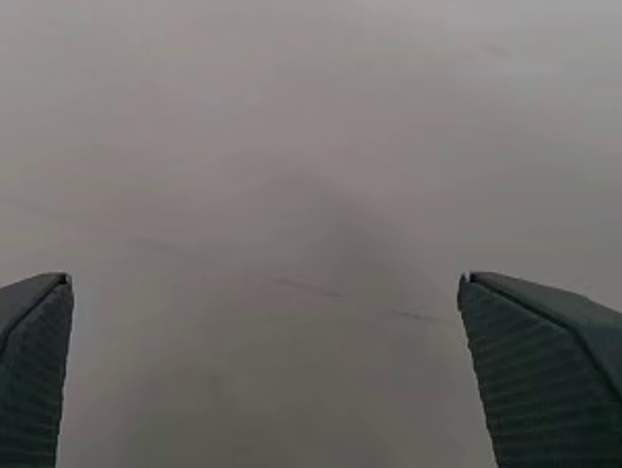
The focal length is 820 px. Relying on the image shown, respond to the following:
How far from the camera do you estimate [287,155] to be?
13.8 centimetres

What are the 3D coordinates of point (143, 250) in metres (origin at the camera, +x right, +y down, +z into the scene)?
(-0.025, 0.002, 0.118)

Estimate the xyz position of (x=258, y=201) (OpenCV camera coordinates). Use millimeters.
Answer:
(-8, -5, 130)

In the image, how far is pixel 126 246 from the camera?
0.118 meters

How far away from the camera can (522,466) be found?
0.090 m

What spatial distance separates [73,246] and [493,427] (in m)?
0.062

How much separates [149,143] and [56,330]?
48mm

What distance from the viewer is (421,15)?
173mm

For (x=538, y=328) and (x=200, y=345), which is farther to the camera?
(x=200, y=345)

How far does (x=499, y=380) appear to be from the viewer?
9.7 centimetres

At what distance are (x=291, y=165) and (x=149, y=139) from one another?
2.4 centimetres

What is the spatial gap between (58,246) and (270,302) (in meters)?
0.032

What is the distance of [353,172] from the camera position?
0.455 feet

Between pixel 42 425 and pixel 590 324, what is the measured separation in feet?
0.182

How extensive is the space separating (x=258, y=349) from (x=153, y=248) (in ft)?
0.077

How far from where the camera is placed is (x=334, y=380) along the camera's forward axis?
0.349ft

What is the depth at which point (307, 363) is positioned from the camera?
4.25 inches

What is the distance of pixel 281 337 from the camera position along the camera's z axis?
11.1 centimetres

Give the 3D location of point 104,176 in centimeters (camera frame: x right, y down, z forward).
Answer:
(-3.3, -0.9, 12.7)
